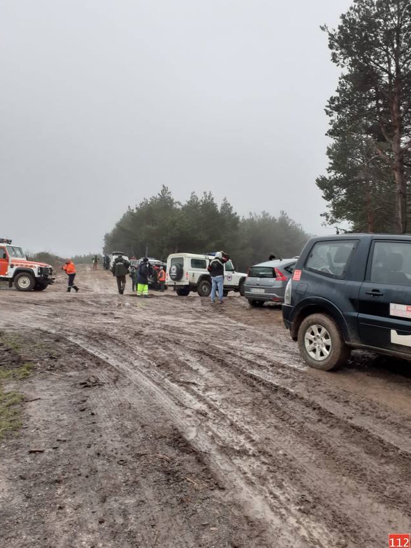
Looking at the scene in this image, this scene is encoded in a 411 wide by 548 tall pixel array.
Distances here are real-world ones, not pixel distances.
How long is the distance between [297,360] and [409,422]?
2.35 metres

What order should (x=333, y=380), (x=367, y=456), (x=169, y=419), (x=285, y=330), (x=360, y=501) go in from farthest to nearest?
(x=285, y=330)
(x=333, y=380)
(x=169, y=419)
(x=367, y=456)
(x=360, y=501)

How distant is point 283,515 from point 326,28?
67.4 feet

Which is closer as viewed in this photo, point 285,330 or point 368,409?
point 368,409

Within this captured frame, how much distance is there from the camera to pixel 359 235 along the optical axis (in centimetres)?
515

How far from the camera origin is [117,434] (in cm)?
316

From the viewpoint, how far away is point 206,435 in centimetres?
321

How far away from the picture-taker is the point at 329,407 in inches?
153

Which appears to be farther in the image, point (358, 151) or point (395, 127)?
point (358, 151)

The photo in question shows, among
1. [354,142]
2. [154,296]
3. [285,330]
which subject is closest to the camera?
[285,330]

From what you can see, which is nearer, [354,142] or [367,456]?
[367,456]

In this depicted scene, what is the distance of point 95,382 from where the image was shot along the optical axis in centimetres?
456

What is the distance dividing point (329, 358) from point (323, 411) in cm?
137

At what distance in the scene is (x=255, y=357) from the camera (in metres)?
5.97

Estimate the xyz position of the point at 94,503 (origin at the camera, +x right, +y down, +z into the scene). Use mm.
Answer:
(-657, 1361, 2238)

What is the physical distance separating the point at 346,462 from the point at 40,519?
2.11 meters

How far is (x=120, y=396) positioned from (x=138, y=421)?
2.41ft

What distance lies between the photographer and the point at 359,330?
4733 mm

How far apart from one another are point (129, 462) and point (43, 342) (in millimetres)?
4466

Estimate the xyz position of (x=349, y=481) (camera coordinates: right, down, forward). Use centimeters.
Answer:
(98, 142, 259)

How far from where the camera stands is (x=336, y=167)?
22034 mm

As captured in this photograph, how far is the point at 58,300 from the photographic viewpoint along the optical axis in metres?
13.8

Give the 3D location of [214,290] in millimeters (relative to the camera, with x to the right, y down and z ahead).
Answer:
(332, 599, 14037)
